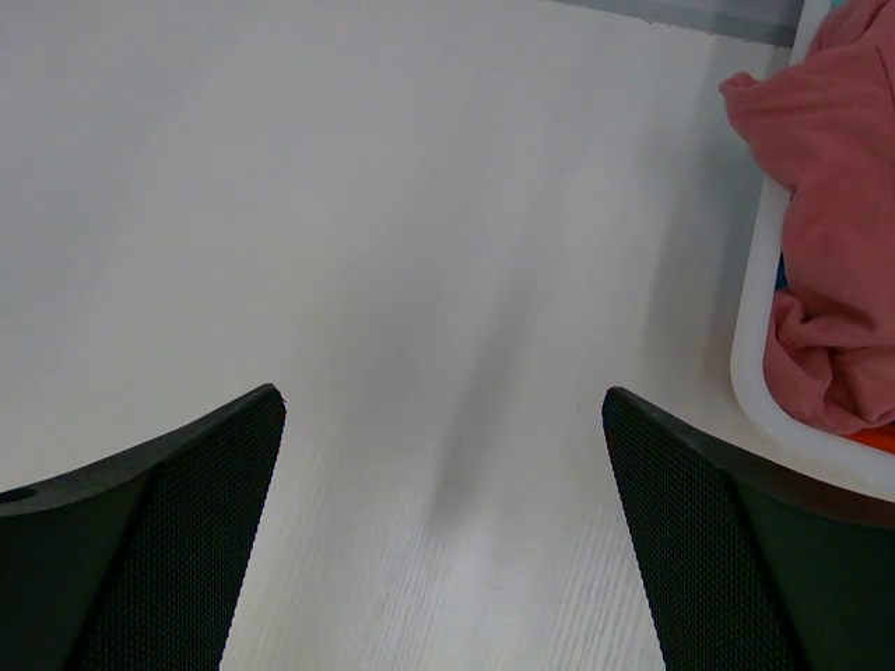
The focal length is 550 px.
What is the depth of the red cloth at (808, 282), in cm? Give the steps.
Actual size ≈ 16.4 cm
Endpoints: (808, 55), (808, 422)
Size in pixels = 422 − 55 = 367 px
Depth = focal length × actual size / size in pixels = 550 × 16.4 / 367 = 24.6 cm
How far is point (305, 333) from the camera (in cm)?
37.8
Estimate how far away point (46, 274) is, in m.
0.411
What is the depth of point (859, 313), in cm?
22.7
